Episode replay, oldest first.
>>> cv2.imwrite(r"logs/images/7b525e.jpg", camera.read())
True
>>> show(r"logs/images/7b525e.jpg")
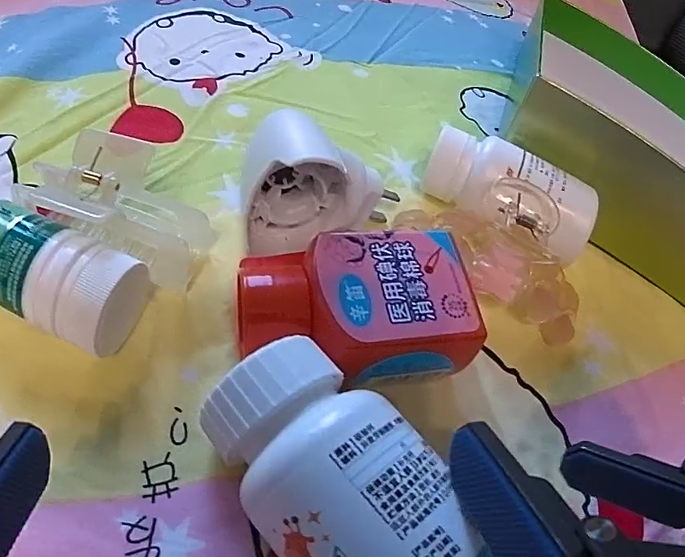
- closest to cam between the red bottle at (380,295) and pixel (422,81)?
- The red bottle at (380,295) is nearer the lens.
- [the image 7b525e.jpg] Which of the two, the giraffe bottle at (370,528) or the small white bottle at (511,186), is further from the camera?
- It would be the small white bottle.
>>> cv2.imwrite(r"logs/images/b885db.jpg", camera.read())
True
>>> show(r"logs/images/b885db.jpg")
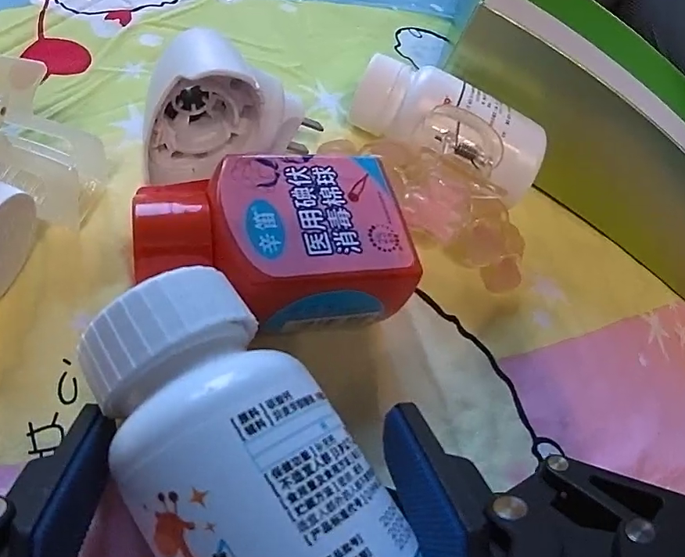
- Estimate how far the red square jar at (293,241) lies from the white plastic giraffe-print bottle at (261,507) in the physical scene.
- The distance is about 0.072 m.
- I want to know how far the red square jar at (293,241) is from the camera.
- The red square jar at (293,241) sits about 0.129 m away.
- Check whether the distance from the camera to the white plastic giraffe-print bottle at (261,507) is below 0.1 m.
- yes
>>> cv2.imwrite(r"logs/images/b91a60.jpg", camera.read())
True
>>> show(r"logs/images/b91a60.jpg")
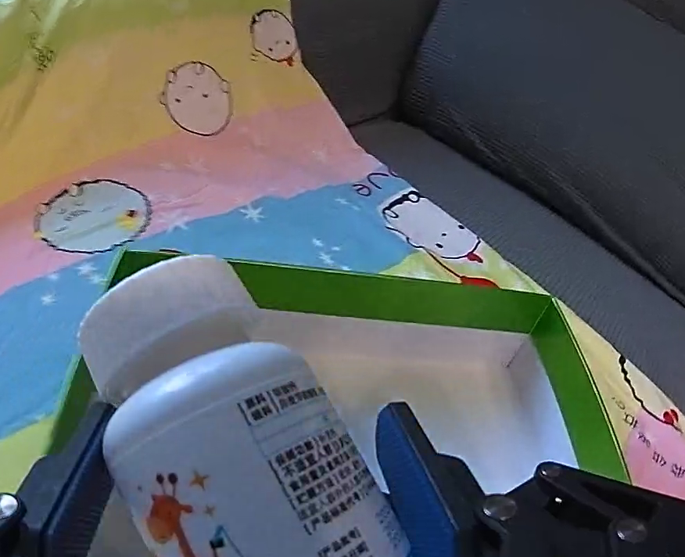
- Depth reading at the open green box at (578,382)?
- 0.257 m from the camera.
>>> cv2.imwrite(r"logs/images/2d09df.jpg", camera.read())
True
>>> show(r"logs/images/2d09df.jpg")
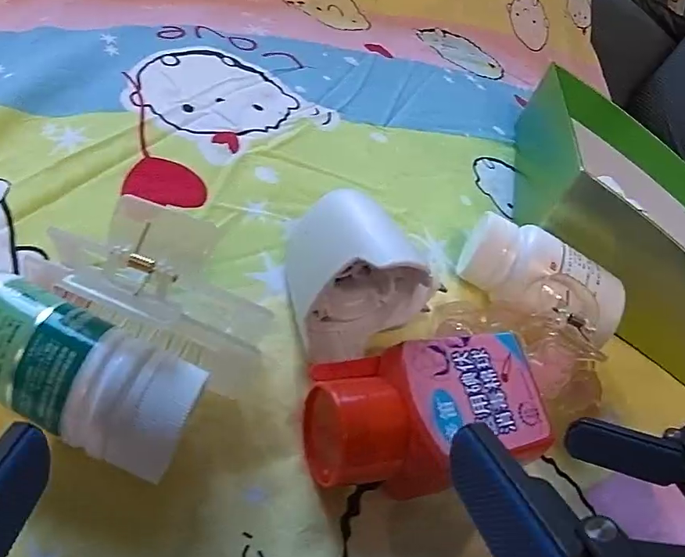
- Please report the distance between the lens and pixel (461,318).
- Pixel (461,318) sits about 0.209 m away.
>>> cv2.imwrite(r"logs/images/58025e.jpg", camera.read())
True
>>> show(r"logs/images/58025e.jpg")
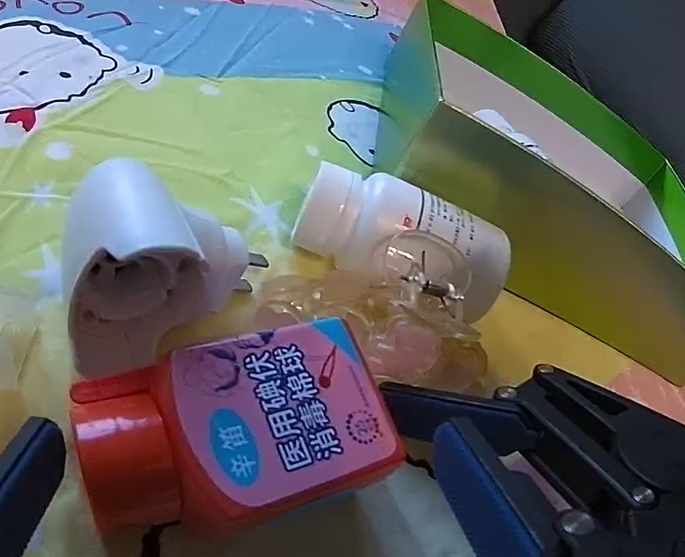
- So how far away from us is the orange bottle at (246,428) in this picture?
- 0.108 m from the camera.
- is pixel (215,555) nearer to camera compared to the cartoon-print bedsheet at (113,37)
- yes
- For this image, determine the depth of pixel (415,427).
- Roughly 0.155 m.
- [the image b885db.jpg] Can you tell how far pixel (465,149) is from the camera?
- Looks like 0.167 m.
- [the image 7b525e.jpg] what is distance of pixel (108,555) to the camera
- Pixel (108,555) sits about 0.115 m away.
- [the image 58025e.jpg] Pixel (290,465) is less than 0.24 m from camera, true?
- yes
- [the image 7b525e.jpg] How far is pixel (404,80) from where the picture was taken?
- About 0.307 m.
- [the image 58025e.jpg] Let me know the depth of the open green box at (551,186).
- That's 0.192 m.
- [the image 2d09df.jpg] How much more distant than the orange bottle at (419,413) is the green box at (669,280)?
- 0.084 m farther.
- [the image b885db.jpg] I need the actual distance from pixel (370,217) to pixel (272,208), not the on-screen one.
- Best guess: 0.030 m.
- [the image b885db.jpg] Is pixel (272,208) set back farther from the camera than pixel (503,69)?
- no
